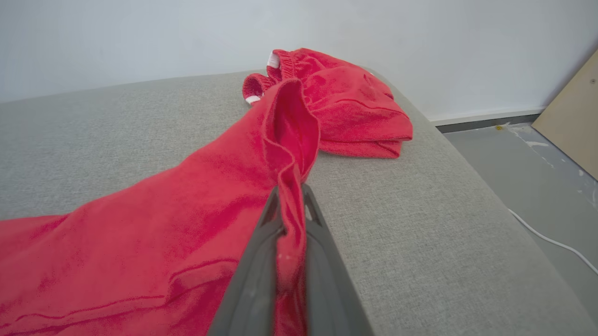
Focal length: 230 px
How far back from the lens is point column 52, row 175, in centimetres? Approximately 20.6 cm.
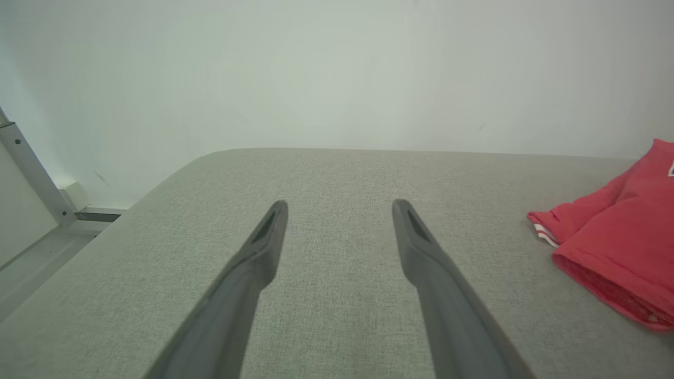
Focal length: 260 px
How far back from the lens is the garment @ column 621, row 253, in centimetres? Approximately 21.1 cm.
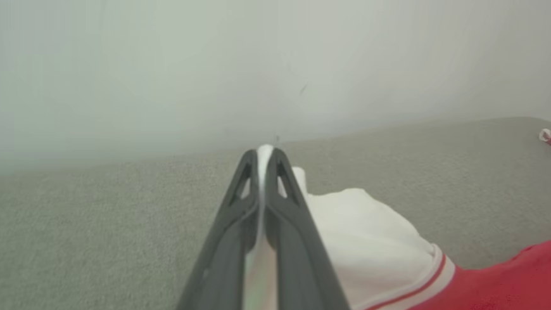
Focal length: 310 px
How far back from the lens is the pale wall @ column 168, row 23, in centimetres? Approximately 37.3 cm.
